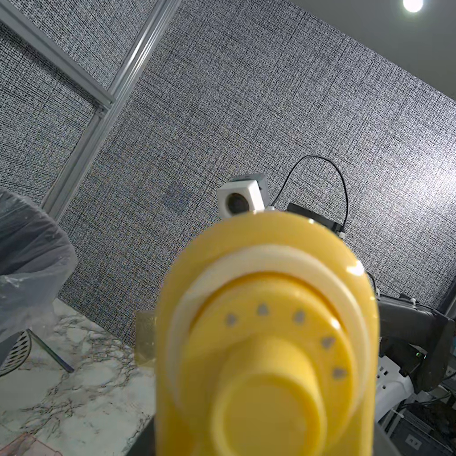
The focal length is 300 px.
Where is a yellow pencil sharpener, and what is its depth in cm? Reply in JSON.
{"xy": [265, 334], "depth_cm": 5.8}
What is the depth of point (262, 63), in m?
0.767
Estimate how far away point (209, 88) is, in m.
0.773
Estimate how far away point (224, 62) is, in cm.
77.2
